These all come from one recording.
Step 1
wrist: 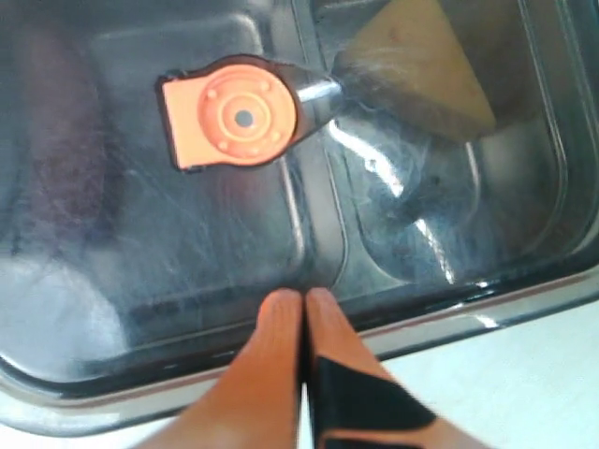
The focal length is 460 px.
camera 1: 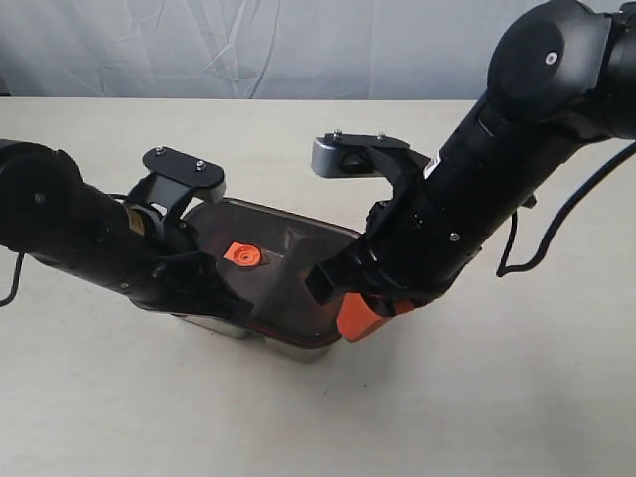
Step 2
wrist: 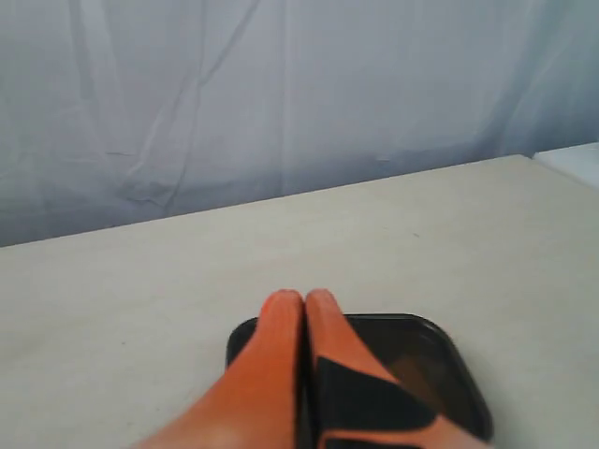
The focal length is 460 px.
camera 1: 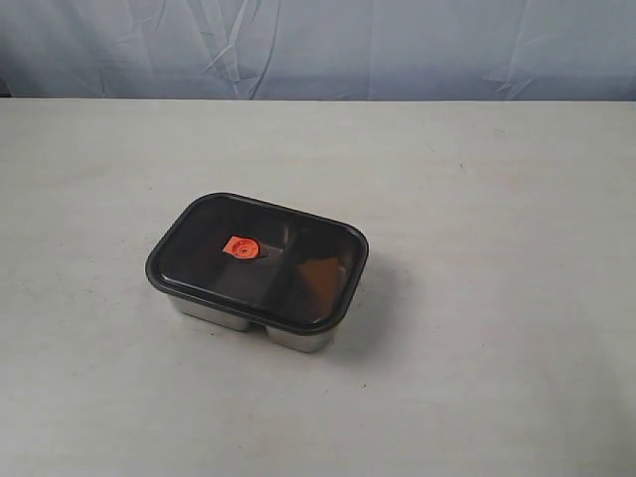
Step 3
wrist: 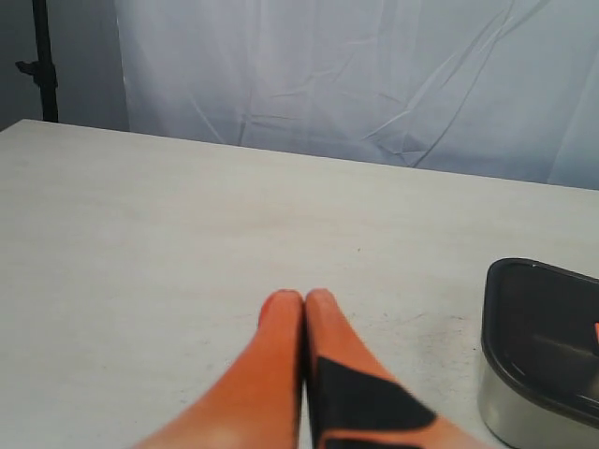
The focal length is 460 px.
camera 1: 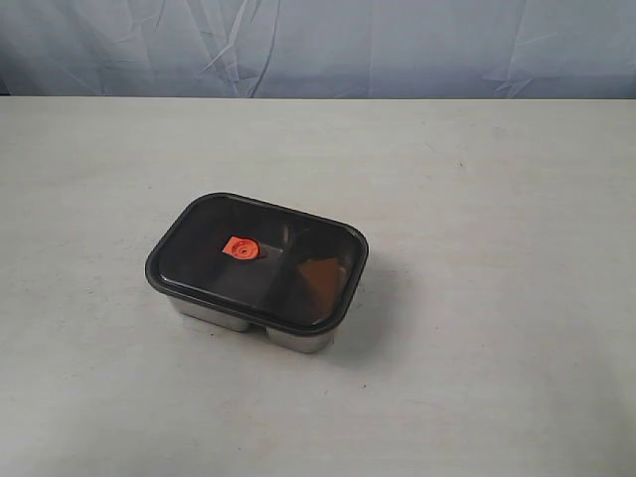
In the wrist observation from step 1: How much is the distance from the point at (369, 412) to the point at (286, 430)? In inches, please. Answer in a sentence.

Between the point at (369, 412) and the point at (286, 430), the distance is 0.5 in.

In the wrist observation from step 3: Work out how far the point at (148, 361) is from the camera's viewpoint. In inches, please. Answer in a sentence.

The point at (148, 361) appears at a camera distance of 13.3 in.

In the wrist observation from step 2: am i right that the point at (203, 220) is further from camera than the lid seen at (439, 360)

yes

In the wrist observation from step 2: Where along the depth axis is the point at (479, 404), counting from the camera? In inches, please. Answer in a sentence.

The z-distance from the camera to the point at (479, 404) is 15.9 in.

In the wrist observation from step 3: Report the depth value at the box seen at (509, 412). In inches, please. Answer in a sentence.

The camera depth at the box seen at (509, 412) is 11.6 in.

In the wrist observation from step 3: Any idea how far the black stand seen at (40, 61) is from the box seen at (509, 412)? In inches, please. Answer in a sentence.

A string stretched from the black stand seen at (40, 61) to the box seen at (509, 412) would measure 28.4 in.

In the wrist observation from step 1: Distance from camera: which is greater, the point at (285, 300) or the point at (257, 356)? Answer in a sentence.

Of the point at (285, 300) and the point at (257, 356), the one with the larger depth is the point at (285, 300).

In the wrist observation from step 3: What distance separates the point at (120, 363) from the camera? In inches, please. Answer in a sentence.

The point at (120, 363) is at a depth of 13.1 in.

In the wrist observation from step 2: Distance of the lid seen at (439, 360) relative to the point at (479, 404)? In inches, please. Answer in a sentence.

In the real scene, the point at (479, 404) and the lid seen at (439, 360) are separated by 2.8 in, point to point.

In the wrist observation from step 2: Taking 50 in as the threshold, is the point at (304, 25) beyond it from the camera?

no

